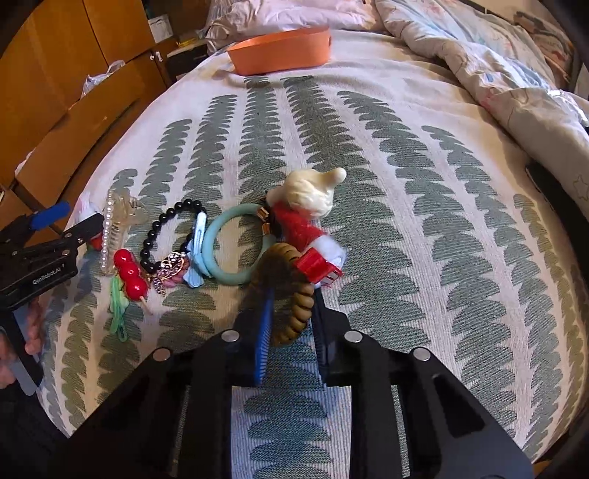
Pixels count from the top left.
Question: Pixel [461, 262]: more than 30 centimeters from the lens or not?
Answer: Nope

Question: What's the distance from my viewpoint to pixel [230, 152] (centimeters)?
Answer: 21.9

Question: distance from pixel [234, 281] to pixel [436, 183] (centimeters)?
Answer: 16.5

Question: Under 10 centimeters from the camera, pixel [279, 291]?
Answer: Nope

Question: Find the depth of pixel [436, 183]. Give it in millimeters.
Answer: 147

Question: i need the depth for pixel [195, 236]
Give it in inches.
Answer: 6.3

